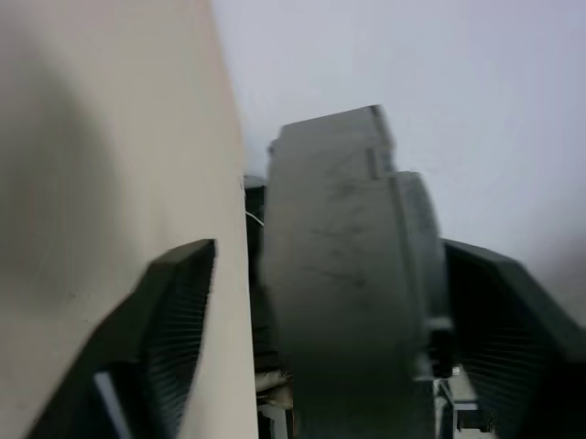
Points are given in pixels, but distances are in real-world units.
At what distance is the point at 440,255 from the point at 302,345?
3.9 centimetres

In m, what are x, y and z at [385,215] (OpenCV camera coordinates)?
(0.020, -0.001, 0.079)

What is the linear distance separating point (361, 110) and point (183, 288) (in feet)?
0.23

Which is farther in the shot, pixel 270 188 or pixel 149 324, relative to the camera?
pixel 270 188

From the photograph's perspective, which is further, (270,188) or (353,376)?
(270,188)

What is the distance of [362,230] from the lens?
0.254 feet

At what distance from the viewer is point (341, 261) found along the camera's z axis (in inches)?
2.96

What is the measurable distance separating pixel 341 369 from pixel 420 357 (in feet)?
0.05

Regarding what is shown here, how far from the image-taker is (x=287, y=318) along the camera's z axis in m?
0.07

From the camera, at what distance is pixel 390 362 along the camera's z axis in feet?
0.22

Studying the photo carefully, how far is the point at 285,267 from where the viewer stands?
7.5 centimetres

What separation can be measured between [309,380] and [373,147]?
5.8 centimetres

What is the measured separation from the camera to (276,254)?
0.08 metres

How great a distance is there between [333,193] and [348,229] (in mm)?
10

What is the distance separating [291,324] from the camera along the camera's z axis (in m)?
0.07

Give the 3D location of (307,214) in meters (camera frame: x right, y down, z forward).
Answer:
(0.003, -0.002, 0.082)

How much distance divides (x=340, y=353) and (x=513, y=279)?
3.6 cm

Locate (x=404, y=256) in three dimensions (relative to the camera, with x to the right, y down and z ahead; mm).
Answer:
(23, 7, 74)

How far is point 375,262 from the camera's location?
74 mm

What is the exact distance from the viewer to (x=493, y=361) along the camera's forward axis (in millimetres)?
72

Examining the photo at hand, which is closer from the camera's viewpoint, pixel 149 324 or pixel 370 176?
pixel 149 324
